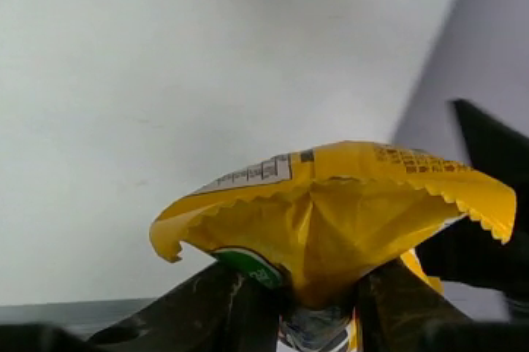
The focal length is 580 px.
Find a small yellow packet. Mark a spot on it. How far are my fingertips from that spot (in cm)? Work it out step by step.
Where the fingertips would meet: at (319, 230), depth ≈ 14.9 cm
Small yellow packet: at (307, 219), depth ≈ 10.0 cm
Forward = object depth − fingertip depth = 10.0 − 14.9 = -4.9 cm
Right of the fingertips ≈ 0.0 cm
Down from the fingertips ≈ -0.7 cm
Straight-line distance = √(forward² + right² + down²) = √((-4.9)² + 0.0² + (-0.7)²) = 4.9 cm
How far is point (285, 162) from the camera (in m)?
0.10
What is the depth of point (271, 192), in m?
0.10
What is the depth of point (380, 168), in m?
0.10
